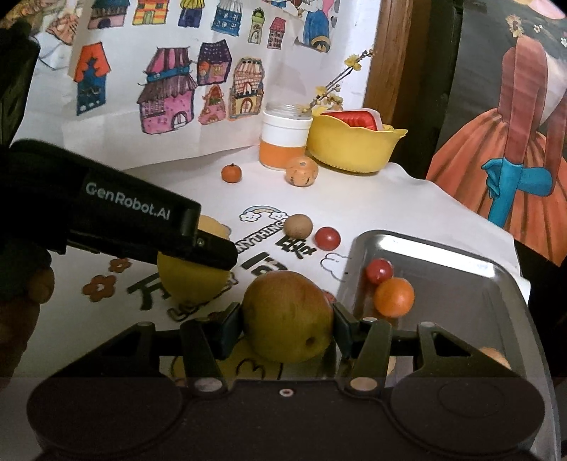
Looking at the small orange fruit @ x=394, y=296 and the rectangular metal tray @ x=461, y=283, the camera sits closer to the small orange fruit.
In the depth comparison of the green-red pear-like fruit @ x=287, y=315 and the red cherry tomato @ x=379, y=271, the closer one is the green-red pear-like fruit.
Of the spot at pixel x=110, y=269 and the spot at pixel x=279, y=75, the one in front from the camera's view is the spot at pixel x=110, y=269.
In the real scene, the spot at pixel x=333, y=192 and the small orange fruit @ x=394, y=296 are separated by 0.239 m, point to point.
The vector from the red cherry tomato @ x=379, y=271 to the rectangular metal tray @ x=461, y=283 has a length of 0.108 m.
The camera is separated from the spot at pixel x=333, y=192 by 0.390 m.
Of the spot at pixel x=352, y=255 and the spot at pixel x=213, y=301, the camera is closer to the spot at pixel x=213, y=301.
